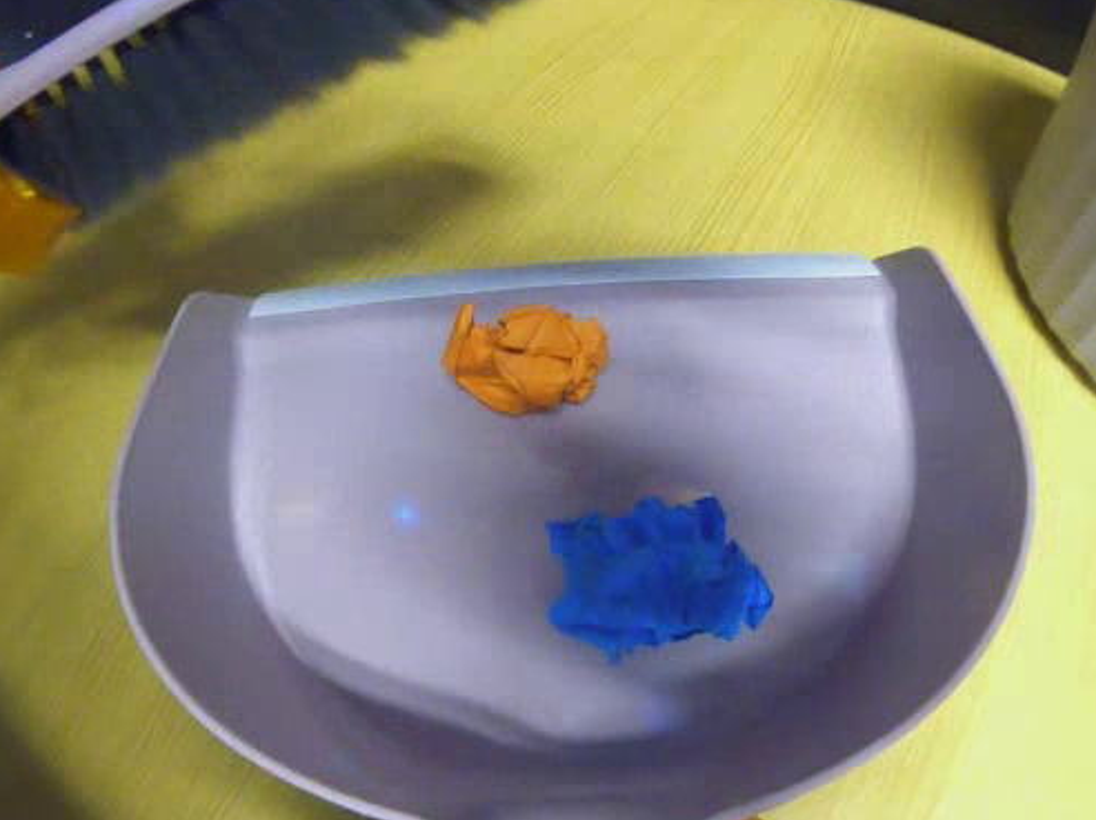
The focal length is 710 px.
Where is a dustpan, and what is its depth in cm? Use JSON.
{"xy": [401, 630], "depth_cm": 16.2}
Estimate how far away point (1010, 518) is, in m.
0.123
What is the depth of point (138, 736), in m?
0.173
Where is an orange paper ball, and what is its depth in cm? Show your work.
Pixel: (525, 356)
Endpoints: (443, 358), (605, 363)
Apparent span = √((605 - 443)² + (363 - 358)²) = 162 px
Real span ≈ 4.0 cm
Distance = focal length × real span / apparent span = 710 × 4.0 / 162 = 17.5 cm
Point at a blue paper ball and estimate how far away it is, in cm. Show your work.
Pixel: (659, 576)
Endpoints: (558, 593), (750, 557)
Apparent span = √((750 - 558)² + (593 - 557)²) = 195 px
Real span ≈ 4.4 cm
Distance = focal length × real span / apparent span = 710 × 4.4 / 195 = 16.0 cm
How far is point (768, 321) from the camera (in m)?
0.173
